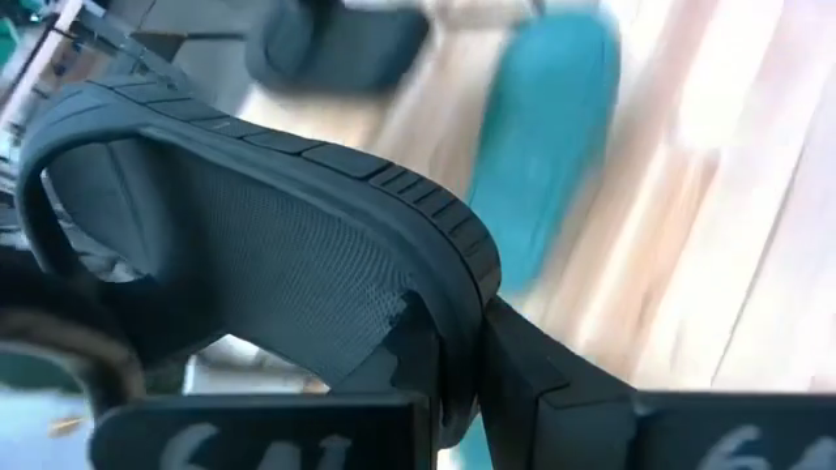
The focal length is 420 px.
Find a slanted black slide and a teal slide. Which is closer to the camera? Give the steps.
Slanted black slide: at (291, 240), depth ≈ 12.2 cm
Teal slide: at (555, 80), depth ≈ 34.4 cm
Depths: 12.2 < 34.4
Answer: slanted black slide
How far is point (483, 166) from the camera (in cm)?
36.7
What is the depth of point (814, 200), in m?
0.285
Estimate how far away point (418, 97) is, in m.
0.527
